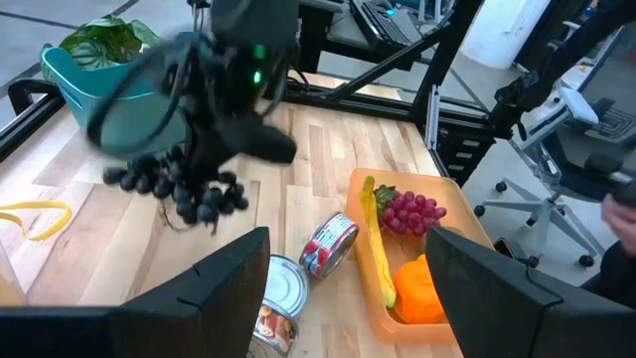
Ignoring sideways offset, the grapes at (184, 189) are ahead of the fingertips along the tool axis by 217 millimetres.
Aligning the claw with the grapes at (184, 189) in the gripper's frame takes 154 millimetres left and 67 millimetres down.
